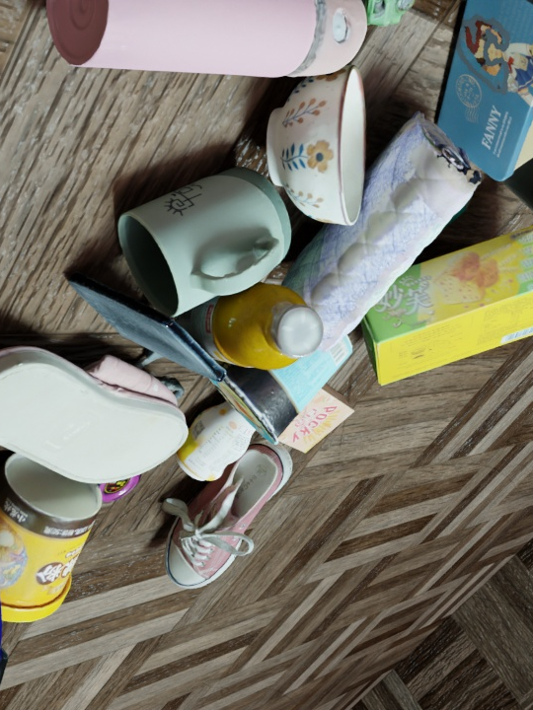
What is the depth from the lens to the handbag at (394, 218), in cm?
75.7
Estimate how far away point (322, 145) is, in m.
0.634
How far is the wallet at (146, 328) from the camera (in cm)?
70.3
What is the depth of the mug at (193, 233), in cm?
65.9
